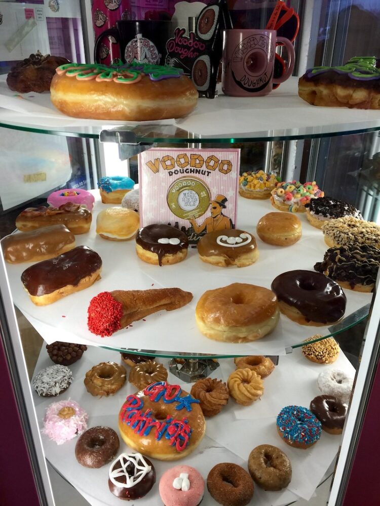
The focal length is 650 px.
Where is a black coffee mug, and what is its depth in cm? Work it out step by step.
Position in the image: (138, 40)
Edges: (96, 43), (169, 37)
Size in pixels = √((169 − 96)² + (43 − 37)²) = 73 px
True size ≈ 11.4 cm
Distance from the camera = focal length × true size ÷ size in pixels = 650 × 11.4 ÷ 73 = 101.5 cm
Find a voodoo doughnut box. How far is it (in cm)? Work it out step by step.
Position in the image: (189, 190)
Edges: (140, 184), (237, 193)
Size in pixels = √((237 − 140)² + (193 − 184)²) = 97 px
True size ≈ 17.9 cm
Distance from the camera = focal length × true size ÷ size in pixels = 650 × 17.9 ÷ 97 = 119.9 cm
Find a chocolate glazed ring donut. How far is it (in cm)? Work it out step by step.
Position in the image: (309, 297)
Edges: (272, 283), (344, 310)
Size in pixels = √((344 − 272)² + (310 − 283)²) = 77 px
True size ≈ 12.2 cm
Distance from the camera = focal length × true size ÷ size in pixels = 650 × 12.2 ÷ 77 = 103.0 cm
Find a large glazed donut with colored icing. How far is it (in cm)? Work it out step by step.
Position in the image: (122, 91)
Edges: (50, 89), (197, 94)
Size in pixels = √((197 − 50)² + (94 − 89)²) = 147 px
True size ≈ 20.0 cm
Distance from the camera = focal length × true size ÷ size in pixels = 650 × 20.0 ÷ 147 = 88.4 cm
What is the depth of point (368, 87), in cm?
96.5
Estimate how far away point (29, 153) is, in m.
1.425
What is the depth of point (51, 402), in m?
1.301
